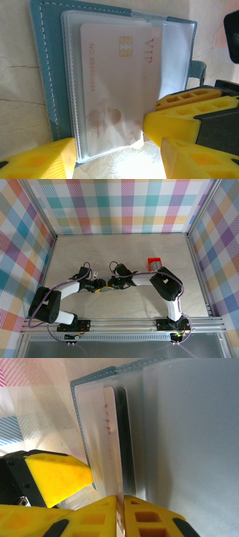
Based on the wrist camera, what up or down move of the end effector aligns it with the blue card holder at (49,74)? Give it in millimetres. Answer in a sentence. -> In the eye-in-hand camera, the up/down gap between the gripper's aim and the blue card holder at (49,74) is 46mm up.
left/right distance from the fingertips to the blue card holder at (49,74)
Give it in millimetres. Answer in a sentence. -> Measured sideways from the fingers, the position of the blue card holder at (49,74) is 36mm to the left.
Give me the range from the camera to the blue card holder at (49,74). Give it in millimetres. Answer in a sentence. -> The camera sees the blue card holder at (49,74) at a depth of 75mm.
